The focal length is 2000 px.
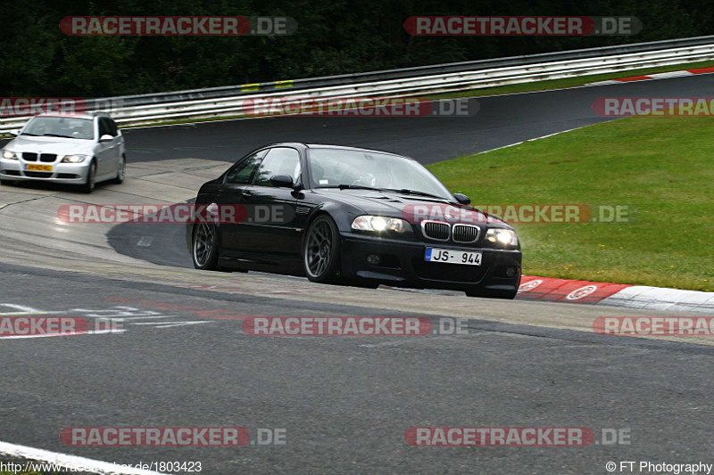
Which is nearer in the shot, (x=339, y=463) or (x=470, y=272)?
(x=339, y=463)

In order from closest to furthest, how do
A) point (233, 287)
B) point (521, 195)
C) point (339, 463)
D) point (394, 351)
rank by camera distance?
point (339, 463), point (394, 351), point (233, 287), point (521, 195)

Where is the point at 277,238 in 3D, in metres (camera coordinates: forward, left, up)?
(19.61, 0.78, -0.01)

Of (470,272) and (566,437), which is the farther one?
(470,272)

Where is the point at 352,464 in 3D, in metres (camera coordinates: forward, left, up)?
(7.61, 0.02, -0.87)

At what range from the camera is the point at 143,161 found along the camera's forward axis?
160 feet

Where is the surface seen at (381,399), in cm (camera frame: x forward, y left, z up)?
(946, -12, -77)

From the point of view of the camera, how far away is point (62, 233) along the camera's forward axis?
29437 millimetres

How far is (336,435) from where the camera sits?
8328 mm

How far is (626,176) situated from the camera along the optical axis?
118ft

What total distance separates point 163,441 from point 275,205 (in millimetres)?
11798

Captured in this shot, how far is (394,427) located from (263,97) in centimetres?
5855

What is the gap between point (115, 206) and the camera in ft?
120

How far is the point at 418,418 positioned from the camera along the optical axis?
8.82 m

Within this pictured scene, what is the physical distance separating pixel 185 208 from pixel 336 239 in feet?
65.7

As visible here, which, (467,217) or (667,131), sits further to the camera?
(667,131)

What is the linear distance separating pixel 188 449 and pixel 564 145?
37820 mm

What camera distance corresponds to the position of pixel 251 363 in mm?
10977

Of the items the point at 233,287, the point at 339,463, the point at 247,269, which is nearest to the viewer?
the point at 339,463

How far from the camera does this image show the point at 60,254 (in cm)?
2472

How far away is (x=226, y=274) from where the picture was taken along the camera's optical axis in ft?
66.9

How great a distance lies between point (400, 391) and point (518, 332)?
3268mm

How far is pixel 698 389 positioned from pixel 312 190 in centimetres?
960
